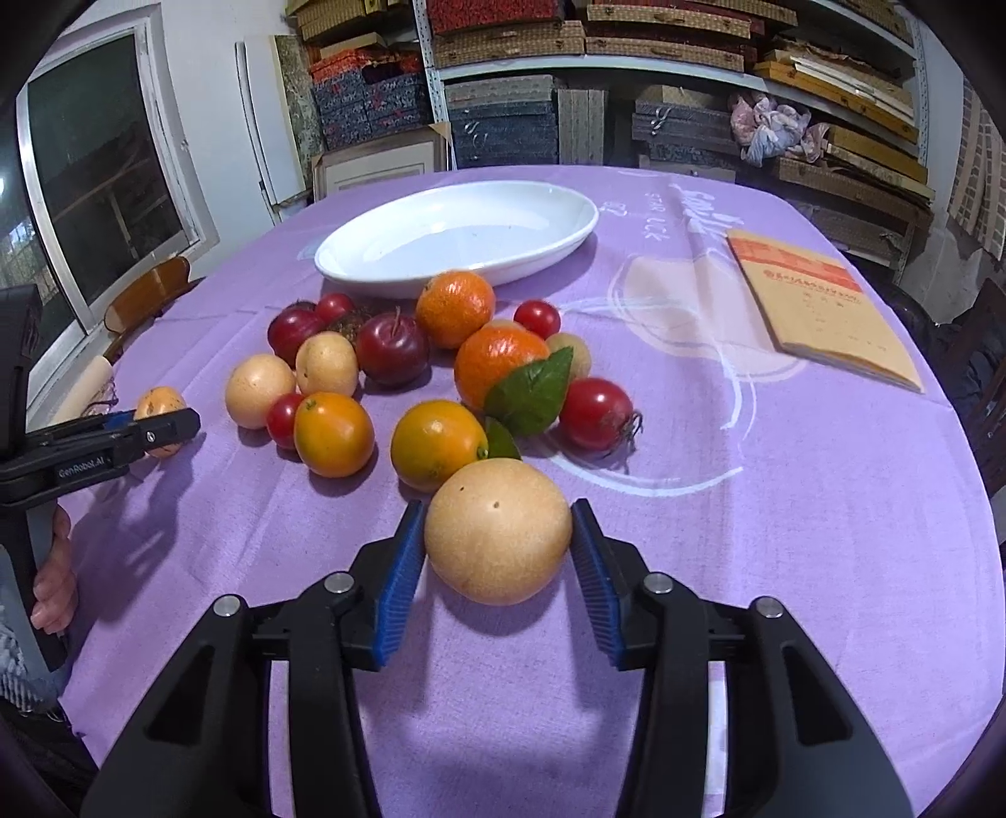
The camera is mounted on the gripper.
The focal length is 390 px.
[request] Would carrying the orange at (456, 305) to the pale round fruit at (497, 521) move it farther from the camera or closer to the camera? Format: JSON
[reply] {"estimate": "closer"}
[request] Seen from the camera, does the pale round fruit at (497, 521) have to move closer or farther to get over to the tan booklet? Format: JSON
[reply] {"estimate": "farther"}
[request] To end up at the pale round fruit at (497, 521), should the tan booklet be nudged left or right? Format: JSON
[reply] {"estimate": "left"}
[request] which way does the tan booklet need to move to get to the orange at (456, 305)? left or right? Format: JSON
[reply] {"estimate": "left"}
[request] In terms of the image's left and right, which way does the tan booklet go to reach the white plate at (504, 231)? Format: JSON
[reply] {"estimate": "left"}
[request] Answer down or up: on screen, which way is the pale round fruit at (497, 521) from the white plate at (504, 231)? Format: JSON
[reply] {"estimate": "down"}
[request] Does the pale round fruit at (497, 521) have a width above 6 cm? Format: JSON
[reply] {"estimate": false}
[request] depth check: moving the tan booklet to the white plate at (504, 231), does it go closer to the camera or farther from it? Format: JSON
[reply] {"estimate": "farther"}
